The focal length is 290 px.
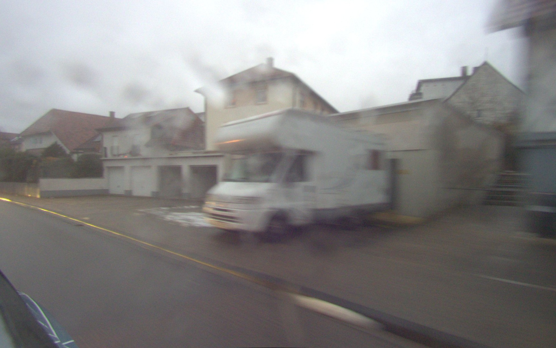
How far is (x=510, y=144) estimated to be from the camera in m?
14.0

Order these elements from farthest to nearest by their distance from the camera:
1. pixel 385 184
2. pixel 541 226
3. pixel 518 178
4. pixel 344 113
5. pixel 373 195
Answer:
pixel 518 178, pixel 344 113, pixel 385 184, pixel 373 195, pixel 541 226

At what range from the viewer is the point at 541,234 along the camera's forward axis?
6122mm

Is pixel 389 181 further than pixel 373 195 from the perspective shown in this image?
Yes

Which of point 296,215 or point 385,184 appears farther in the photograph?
point 385,184

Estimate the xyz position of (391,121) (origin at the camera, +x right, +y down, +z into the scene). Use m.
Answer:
(4.12, -1.74, 10.07)

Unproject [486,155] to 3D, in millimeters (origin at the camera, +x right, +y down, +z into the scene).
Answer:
(8935, -732, 12116)

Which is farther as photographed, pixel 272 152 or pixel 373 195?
pixel 373 195

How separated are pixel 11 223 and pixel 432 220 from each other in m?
14.2

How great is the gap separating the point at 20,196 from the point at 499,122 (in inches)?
1338

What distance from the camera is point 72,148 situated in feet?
120

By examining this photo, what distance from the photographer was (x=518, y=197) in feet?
34.0

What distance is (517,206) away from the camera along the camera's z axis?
1013 centimetres

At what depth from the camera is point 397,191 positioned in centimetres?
1010

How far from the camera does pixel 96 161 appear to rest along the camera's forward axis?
868 inches

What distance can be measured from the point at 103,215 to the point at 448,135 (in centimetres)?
1280

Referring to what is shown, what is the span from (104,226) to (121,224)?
47 centimetres

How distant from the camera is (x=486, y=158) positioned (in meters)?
12.1

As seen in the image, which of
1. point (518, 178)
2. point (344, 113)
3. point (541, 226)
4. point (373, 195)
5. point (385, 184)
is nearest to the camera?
point (541, 226)

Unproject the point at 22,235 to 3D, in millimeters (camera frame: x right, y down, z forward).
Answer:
(-6984, 1679, 8025)

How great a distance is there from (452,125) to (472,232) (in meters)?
4.12

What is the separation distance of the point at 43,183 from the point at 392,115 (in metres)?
22.3

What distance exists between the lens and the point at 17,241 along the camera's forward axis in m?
7.06
